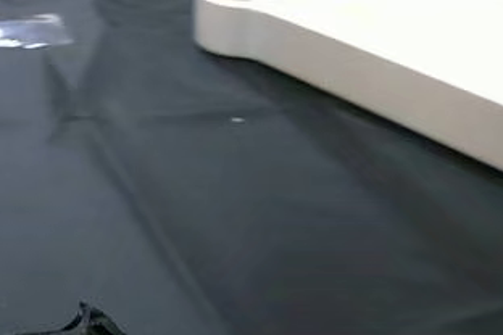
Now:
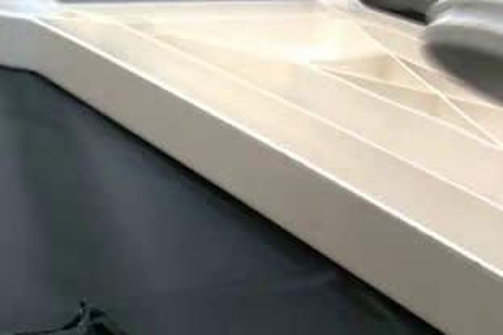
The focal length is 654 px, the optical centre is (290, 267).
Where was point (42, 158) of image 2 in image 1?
[358, 156]
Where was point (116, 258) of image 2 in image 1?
out of view
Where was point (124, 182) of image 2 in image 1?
[444, 177]
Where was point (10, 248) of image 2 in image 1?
[426, 253]
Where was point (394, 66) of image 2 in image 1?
out of view
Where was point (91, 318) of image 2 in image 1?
on the gripper
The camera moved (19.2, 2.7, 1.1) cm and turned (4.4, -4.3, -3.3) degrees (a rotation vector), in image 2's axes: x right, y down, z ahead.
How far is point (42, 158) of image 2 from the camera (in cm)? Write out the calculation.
Match in image 1: (358, 156)
Lens distortion: small
Corrected for the turn = (358, 156) rotated by (-4.4, 4.3, 3.3) degrees = (412, 212)
Parallax in x = 412 - 42 = 370 px
Pixels from centre = 412 - 290 = 122 px
Depth = (focal length * move right - pixels from centre * move ahead) / parallax = (654 * 19.2 - 122 * 1.1) / 370 = (12556.8 - 134.2) / 370 = 12422.6 / 370 = 33.6 cm
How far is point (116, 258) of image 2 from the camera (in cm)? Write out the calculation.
Match in image 1: out of view, so can't triangulate
Depth ≈ 27.1 cm
